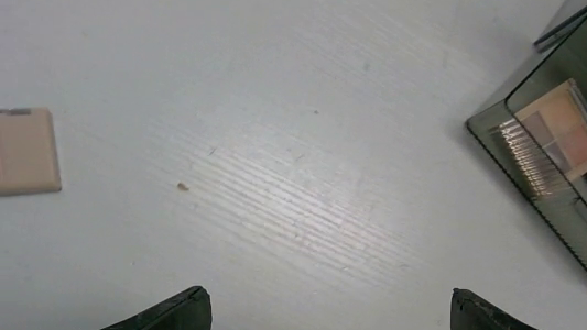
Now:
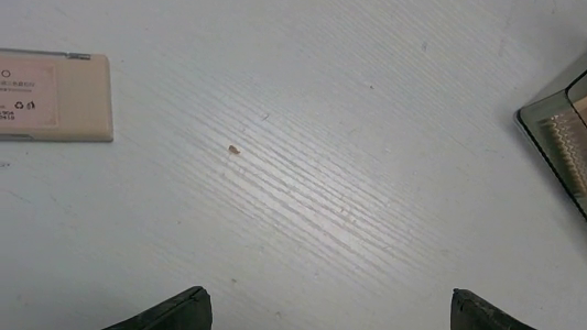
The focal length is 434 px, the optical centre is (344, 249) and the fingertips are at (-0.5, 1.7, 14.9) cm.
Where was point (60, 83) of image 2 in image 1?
[3, 140]
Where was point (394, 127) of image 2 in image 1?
[342, 148]
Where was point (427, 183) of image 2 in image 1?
[380, 200]
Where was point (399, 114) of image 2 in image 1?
[346, 136]
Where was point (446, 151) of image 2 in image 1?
[397, 167]
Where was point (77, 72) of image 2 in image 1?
[18, 127]
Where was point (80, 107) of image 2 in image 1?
[24, 161]
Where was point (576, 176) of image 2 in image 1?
[529, 181]
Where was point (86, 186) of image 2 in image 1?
[38, 236]
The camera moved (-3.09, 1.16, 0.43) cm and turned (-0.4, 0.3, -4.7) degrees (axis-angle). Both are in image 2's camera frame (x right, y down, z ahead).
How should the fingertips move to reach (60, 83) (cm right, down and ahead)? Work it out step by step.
Match in image 1: (3, 140)
Lens distortion: small
Corrected for the turn = (3, 140) rotated by (0.4, -0.3, 4.7) degrees = (9, 108)
Parallax in x = 9 − 60 = -51 px
Pixels from centre = 9 − 344 = -335 px
Depth = (focal length × move right − pixels from centre × move ahead) ÷ parallax = (434 × (-3.09) − (-335) × 0.43) ÷ (-51) = (-1341.06 − (-144.05)) ÷ (-51) = -1197.01 ÷ (-51) = 23.5 cm
Right of the camera ≈ -15.6 cm
Down from the camera ≈ -9.1 cm
Offset = (right, down, depth) − fingertips = (-15.6, -9.1, 23.5) − (-0.5, 1.7, 14.9) = (-15.1, -10.8, 8.6) cm
Between the fingers? no
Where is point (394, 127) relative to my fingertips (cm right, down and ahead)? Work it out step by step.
Match in image 1: (342, 148)
Lens distortion: small
Corrected for the turn = (342, 148) rotated by (0.4, -0.3, 4.7) degrees = (348, 145)
Parallax in x = 348 − 394 = -46 px
Pixels from centre = 348 − 344 = 4 px
Depth = (focal length × move right − pixels from centre × move ahead) ÷ parallax = (434 × (-3.09) − 4 × 0.43) ÷ (-46) = (-1341.06 − 1.72) ÷ (-46) = -1342.78 ÷ (-46) = 29.2 cm
Right of the camera = (x − centre x) × depth ÷ focal length = (394 − 344) × 29.2 ÷ 434 = 3.4 cm
Down from the camera = (y − centre y) × depth ÷ focal length = (127 − 249) × 29.2 ÷ 434 = -8.2 cm
Offset = (right, down, depth) − fingertips = (3.4, -8.2, 29.2) − (-0.5, 1.7, 14.9) = (3.9, -9.9, 14.3) cm
Between the fingers? no
